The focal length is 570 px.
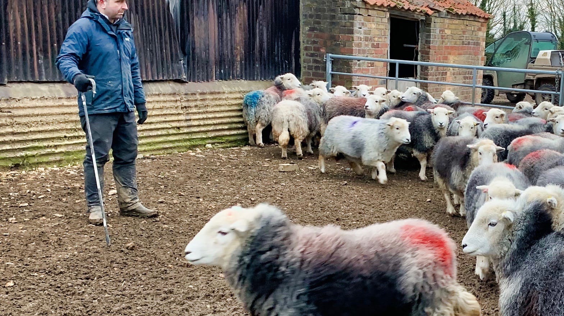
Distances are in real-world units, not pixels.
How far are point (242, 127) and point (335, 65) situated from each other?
241 centimetres

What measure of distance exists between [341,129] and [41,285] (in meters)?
4.68

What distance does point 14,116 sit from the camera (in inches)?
292

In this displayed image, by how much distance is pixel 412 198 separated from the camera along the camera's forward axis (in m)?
6.71

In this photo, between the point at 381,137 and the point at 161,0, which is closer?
the point at 381,137

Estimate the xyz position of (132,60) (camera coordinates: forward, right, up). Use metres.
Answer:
(5.42, -1.41, 0.92)

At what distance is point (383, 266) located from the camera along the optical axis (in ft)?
9.15

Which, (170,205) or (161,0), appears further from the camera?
(161,0)

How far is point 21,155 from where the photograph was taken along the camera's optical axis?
293 inches

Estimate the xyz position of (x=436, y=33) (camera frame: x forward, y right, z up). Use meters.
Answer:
(13.05, 3.53, 2.82)

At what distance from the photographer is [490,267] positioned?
14.6 ft

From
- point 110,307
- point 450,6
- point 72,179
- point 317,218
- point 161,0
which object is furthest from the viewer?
point 450,6

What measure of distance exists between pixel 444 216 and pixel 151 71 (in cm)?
530

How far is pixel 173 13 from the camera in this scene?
9.33m

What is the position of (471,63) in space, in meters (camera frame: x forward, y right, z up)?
(14.38, 4.74, 2.36)

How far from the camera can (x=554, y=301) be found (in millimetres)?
2855

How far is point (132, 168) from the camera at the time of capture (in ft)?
18.1

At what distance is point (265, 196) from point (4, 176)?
10.7 ft

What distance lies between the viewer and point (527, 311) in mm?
3012

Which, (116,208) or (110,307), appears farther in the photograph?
(116,208)

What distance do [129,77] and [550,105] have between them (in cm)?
609

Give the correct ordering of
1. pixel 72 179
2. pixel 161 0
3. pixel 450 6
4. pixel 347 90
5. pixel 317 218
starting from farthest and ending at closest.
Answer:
pixel 450 6 → pixel 347 90 → pixel 161 0 → pixel 72 179 → pixel 317 218

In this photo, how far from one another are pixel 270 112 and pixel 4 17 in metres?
4.34
